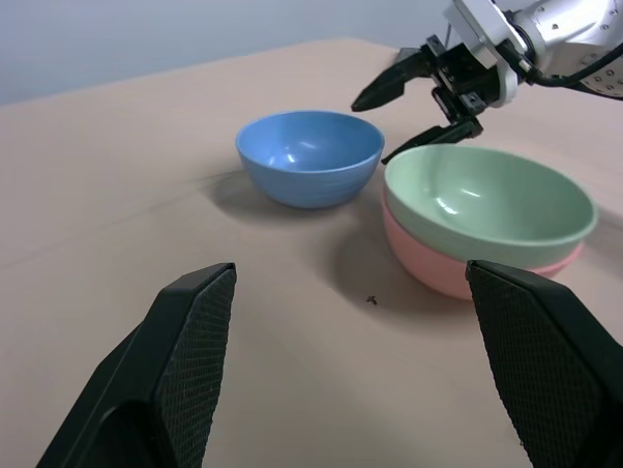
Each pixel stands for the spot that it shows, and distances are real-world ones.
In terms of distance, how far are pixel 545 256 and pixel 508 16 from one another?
202mm

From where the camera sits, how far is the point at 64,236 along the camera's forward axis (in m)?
0.337

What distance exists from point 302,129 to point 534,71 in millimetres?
219

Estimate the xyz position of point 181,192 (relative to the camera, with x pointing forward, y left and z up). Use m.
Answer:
(0.392, 0.124, 0.040)

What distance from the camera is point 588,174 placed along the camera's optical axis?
0.429 metres

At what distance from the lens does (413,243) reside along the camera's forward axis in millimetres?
261

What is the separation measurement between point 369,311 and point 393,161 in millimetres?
112

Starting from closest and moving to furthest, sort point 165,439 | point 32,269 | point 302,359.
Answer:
point 165,439 → point 302,359 → point 32,269

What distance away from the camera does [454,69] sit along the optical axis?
13.21 inches

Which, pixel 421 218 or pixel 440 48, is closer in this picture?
pixel 421 218

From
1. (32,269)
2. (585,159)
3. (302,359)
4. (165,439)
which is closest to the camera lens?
(165,439)

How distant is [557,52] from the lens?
1.056ft

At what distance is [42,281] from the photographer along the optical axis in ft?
0.960

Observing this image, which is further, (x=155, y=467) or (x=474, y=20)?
(x=474, y=20)

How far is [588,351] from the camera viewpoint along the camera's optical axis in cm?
6.1

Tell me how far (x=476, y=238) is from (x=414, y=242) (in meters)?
0.041

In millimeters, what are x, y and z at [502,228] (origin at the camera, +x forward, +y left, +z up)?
(315, -148, 4)

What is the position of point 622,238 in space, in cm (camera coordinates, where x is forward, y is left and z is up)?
(33.5, -26.0, -0.4)

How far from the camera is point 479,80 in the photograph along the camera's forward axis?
0.325 m

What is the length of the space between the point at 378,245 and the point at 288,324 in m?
0.104

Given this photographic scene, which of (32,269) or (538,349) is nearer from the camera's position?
(538,349)

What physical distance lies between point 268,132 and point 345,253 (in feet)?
0.554

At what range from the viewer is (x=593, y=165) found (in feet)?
1.467
